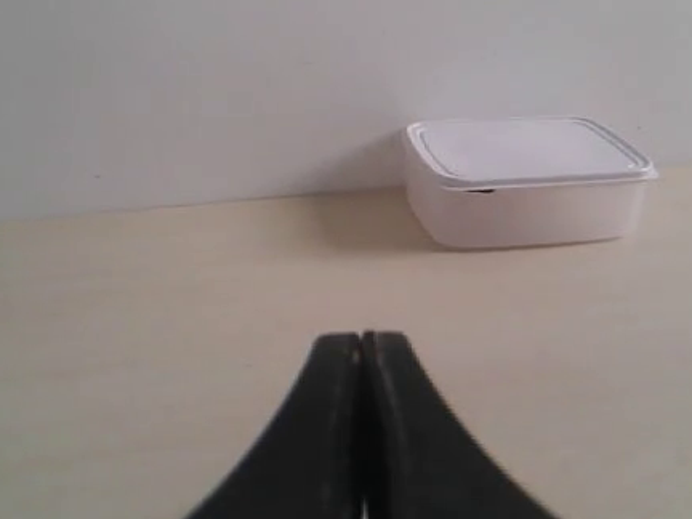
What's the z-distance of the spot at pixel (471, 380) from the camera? approx. 49.0 centimetres
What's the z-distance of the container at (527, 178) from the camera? approx. 59.6 centimetres
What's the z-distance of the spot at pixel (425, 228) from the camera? approx. 65.8 centimetres
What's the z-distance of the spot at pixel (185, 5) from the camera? approx. 58.8 centimetres
